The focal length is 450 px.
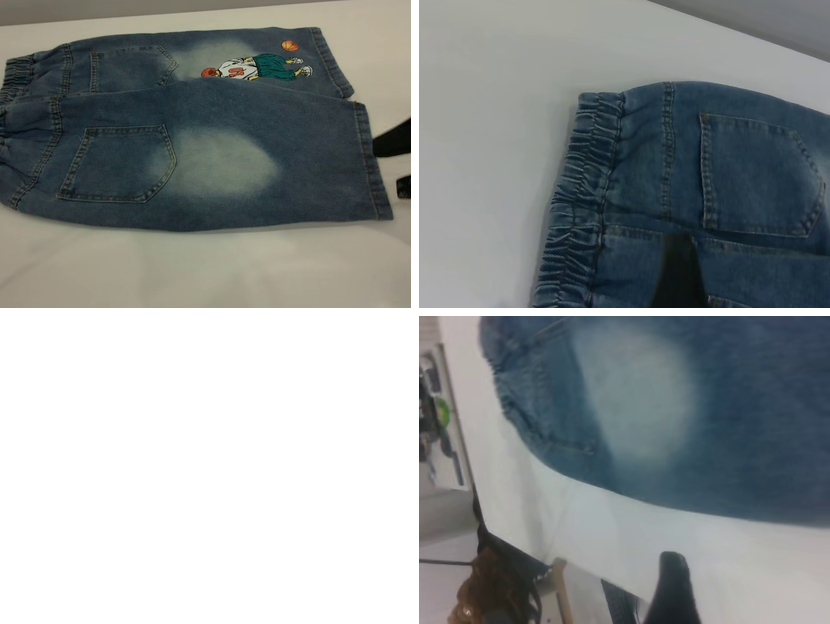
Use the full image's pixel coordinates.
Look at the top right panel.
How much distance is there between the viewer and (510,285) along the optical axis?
0.343 m

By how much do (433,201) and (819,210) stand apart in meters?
0.351

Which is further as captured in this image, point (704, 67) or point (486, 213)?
point (704, 67)

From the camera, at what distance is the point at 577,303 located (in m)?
0.337

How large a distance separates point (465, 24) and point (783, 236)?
1.161 feet

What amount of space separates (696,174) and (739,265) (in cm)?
9.0

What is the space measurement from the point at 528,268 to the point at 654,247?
0.100 metres

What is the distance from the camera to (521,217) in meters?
0.366

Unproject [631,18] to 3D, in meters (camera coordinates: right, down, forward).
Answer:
(0.008, -0.146, 0.496)

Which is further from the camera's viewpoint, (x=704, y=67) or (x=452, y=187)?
(x=704, y=67)

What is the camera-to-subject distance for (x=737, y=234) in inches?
16.14

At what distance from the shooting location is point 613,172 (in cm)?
39.0

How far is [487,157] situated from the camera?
1.242 feet

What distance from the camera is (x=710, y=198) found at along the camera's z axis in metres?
0.417

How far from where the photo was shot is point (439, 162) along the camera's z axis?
36.5 centimetres

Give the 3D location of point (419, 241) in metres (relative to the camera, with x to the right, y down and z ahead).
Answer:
(-0.151, 0.065, 0.335)
